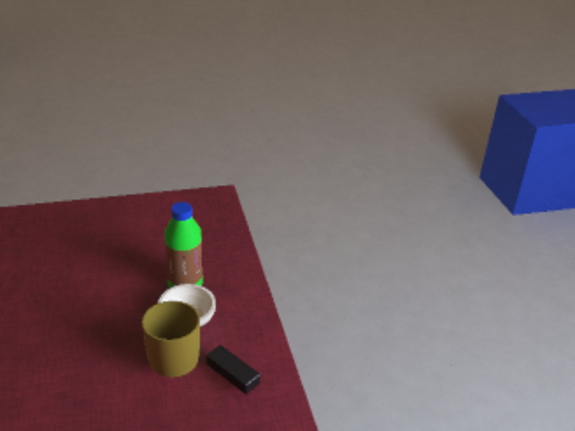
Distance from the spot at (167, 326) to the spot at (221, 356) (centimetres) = 9
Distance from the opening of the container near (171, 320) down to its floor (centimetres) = 6
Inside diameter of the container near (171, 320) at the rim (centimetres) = 7
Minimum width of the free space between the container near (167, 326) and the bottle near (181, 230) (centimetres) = 10
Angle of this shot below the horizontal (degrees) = 35
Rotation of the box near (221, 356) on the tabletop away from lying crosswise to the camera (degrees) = 41
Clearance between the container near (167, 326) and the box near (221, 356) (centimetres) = 1
